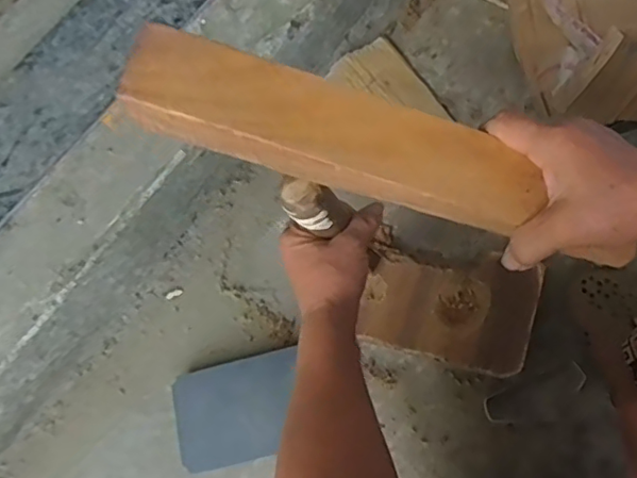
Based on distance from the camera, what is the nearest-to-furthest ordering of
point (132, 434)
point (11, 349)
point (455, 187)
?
point (455, 187) < point (11, 349) < point (132, 434)

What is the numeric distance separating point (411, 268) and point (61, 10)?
1.426ft

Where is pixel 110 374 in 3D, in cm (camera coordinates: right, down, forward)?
(-21.3, 14.3, 68.4)

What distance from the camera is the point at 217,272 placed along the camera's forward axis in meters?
0.690

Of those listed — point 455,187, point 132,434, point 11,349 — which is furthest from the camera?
point 132,434

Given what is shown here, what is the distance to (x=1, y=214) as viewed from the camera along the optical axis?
1.984 feet

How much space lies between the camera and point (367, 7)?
0.706 m

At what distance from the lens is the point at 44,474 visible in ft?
2.212

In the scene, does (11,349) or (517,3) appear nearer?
(11,349)

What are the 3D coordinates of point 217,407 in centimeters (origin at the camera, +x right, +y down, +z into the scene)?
(-9.5, 16.5, 61.6)

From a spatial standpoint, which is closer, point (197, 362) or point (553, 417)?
point (553, 417)

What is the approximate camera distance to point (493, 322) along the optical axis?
609 millimetres

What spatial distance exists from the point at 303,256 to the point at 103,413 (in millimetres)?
338

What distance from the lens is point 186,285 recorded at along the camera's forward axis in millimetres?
692

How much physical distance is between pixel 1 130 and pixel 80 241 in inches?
5.08

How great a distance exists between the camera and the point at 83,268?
23.33 inches

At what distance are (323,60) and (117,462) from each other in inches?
18.92

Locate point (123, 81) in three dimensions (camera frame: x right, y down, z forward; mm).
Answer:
(-105, -88, 364)

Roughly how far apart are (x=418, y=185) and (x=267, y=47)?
32.0 cm

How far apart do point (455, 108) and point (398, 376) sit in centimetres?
31.2

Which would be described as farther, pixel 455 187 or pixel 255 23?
pixel 255 23

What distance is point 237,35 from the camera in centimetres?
61.3

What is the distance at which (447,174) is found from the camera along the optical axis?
13.81 inches
